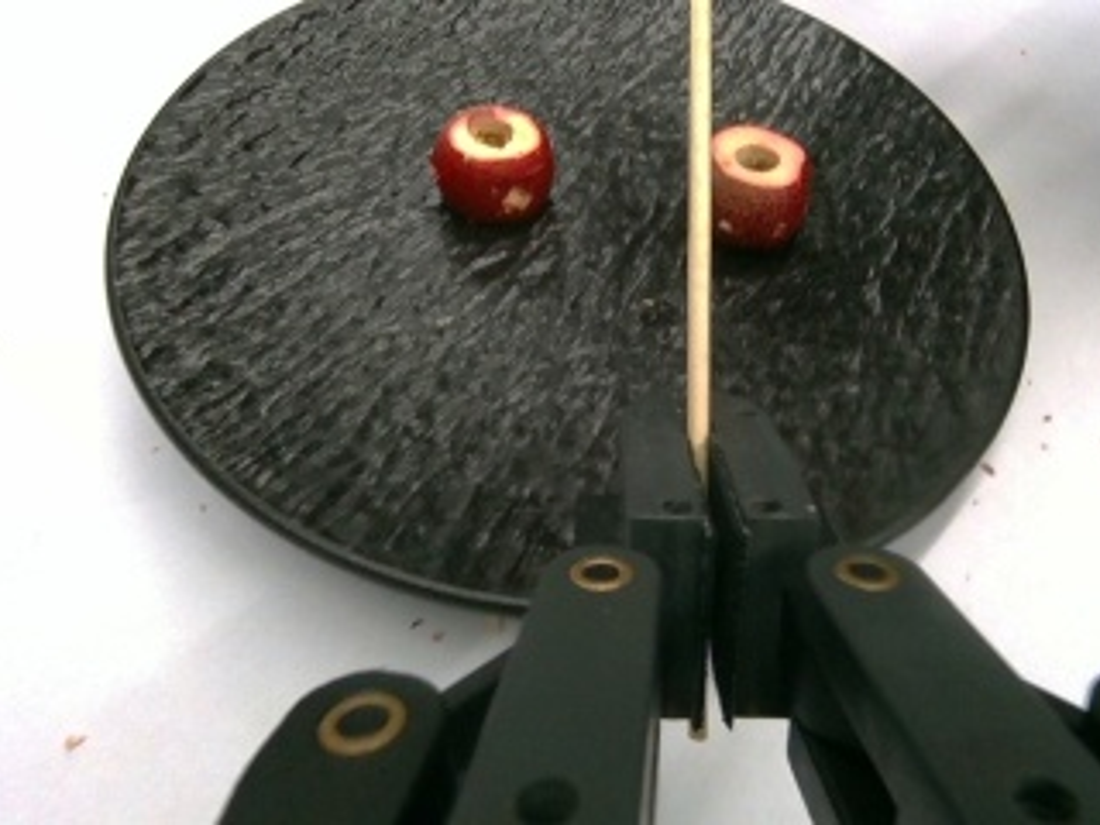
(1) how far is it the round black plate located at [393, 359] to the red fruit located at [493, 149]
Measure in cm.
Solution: They're about 5.6 cm apart.
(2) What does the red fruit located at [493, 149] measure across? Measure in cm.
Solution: 2.8 cm or so.
